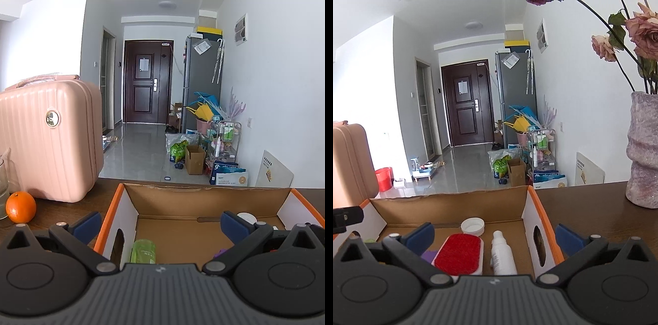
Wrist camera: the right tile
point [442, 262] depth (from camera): 0.5 feet.
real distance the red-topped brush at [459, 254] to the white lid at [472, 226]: 0.4 feet.
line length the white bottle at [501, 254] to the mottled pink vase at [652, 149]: 1.1 feet.
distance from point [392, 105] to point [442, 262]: 9.0 feet.
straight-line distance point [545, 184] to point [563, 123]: 1.9 feet.
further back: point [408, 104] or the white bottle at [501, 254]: Point [408, 104].
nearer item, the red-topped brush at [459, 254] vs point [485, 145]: The red-topped brush at [459, 254].
